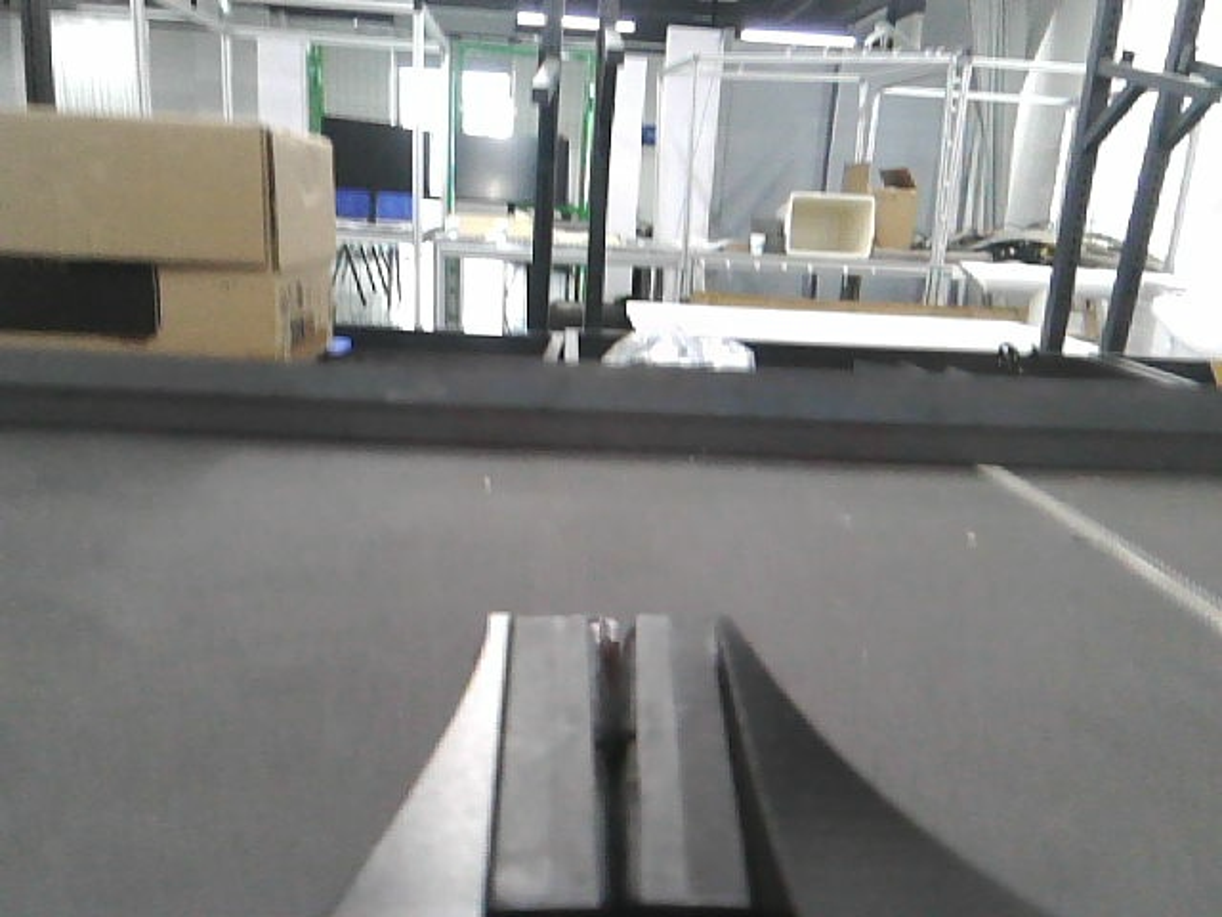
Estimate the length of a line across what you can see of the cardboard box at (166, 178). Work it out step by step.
True size ≈ 13.1 cm
Opposite edges: (162, 261), (170, 120)
Size in the image = √((170 − 162)² + (261 − 120)²) = 141 px
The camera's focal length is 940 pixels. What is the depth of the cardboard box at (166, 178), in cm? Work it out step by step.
Depth = focal length × true size / size in the image = 940 × 13.1 / 141 = 87.3 cm
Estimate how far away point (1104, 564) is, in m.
0.70
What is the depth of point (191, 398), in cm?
90.8
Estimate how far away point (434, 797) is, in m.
0.09
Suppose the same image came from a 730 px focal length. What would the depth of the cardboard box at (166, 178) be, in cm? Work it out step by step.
Depth = focal length × true size / size in the image = 730 × 13.1 / 141 = 67.8 cm
